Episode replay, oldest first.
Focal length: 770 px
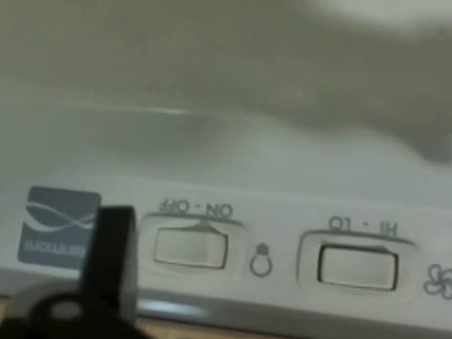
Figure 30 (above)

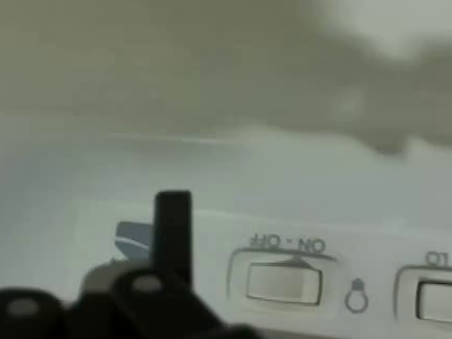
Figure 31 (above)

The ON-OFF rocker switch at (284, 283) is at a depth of 217mm.
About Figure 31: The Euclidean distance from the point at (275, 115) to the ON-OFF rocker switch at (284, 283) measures 47mm.
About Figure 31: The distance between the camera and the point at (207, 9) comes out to 187mm.
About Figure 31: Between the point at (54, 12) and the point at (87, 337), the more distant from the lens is the point at (54, 12).
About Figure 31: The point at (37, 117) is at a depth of 238mm.
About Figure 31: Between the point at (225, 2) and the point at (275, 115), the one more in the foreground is the point at (225, 2).
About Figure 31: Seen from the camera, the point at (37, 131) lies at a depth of 240mm.
